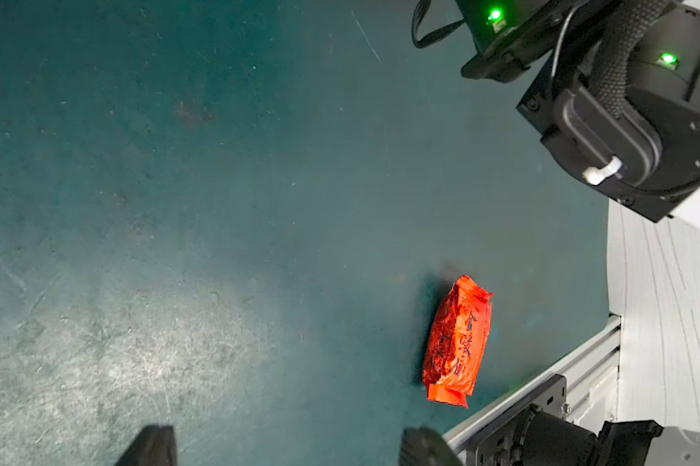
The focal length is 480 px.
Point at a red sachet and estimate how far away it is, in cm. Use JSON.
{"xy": [461, 329], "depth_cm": 37.8}
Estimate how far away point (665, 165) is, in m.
0.192
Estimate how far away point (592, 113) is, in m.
0.185
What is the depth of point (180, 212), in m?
0.248
